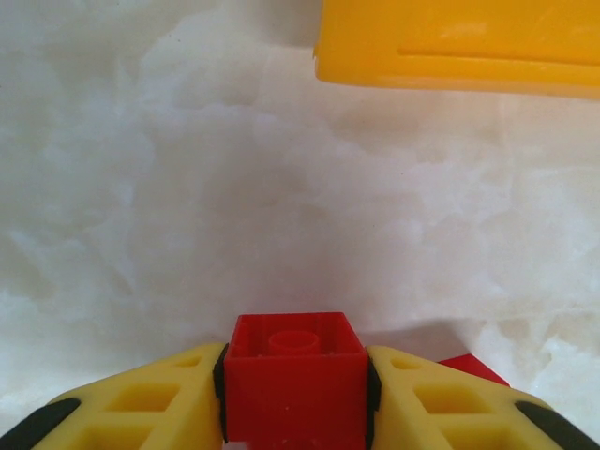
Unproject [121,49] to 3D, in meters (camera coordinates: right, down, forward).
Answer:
(-0.049, -0.051, 0.103)

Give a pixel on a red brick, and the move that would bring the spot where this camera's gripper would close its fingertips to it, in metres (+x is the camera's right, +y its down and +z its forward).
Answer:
(295,376), offset (0.000, -0.003, -0.017)

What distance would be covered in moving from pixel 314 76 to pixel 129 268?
0.255ft

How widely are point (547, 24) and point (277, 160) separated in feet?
0.224

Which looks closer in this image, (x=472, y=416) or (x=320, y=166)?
(x=472, y=416)

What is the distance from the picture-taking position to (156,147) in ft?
0.346

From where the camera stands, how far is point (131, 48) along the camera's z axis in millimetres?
103

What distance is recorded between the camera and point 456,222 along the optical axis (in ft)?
0.366

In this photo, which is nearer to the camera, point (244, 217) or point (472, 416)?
point (472, 416)

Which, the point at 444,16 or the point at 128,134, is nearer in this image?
the point at 444,16

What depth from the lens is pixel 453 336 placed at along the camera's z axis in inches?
4.50

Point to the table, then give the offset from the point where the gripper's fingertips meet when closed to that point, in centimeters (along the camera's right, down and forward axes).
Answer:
(282,187), offset (-0.4, -4.6, 1.5)

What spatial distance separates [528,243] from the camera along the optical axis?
113 mm

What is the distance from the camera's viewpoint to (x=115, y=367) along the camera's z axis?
0.360 feet

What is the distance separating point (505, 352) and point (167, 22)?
0.142m

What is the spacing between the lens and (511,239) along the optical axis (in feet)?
0.371

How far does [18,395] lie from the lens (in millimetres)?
109

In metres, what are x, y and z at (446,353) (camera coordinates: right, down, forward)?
(0.048, 0.039, 0.115)

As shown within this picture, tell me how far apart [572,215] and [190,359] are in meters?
0.119
